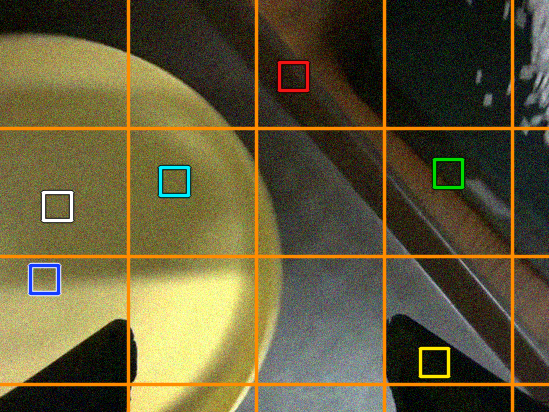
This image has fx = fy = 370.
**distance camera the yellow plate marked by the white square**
Close to 15.8 cm.

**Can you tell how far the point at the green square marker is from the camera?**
About 17.5 cm from the camera.

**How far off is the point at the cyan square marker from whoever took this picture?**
Approximately 16.6 cm.

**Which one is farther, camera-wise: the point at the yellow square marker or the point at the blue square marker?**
Looks like the point at the blue square marker.

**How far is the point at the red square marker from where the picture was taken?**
I'd estimate 17.6 cm.

